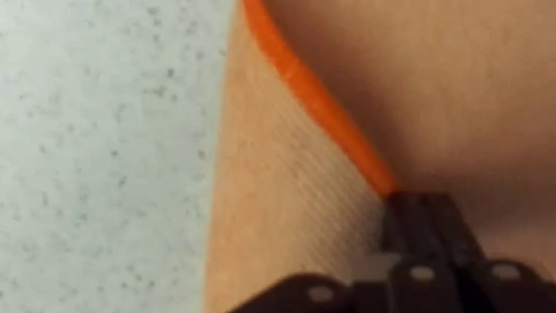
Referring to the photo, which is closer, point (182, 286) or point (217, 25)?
point (217, 25)

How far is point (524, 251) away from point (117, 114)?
0.358 ft

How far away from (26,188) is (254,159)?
0.06 m

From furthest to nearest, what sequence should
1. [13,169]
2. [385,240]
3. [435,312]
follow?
[13,169] → [385,240] → [435,312]

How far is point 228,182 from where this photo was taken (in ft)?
0.60

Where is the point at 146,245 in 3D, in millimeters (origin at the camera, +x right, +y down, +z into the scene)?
(-35, 23, 194)

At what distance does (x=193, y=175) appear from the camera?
0.616 ft

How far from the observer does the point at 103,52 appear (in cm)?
17.9

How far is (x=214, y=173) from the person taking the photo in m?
0.19

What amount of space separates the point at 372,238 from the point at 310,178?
0.068 ft

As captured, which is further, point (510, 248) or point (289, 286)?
point (510, 248)

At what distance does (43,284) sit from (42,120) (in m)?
0.05

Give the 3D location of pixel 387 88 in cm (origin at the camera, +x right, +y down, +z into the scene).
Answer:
(2.6, -1.6, 17.8)

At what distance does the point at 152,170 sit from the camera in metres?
0.19

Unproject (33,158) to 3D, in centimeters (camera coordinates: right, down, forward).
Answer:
(-6.3, 0.0, 18.8)

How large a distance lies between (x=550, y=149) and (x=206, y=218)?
0.09m

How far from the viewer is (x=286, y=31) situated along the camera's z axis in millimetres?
174

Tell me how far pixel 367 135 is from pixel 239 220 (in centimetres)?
3.8

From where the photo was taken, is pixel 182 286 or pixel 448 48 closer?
pixel 448 48

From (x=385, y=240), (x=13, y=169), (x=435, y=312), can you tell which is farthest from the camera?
(x=13, y=169)

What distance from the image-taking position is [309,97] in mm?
169

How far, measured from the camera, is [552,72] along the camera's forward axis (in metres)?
0.17

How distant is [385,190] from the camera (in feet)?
0.57
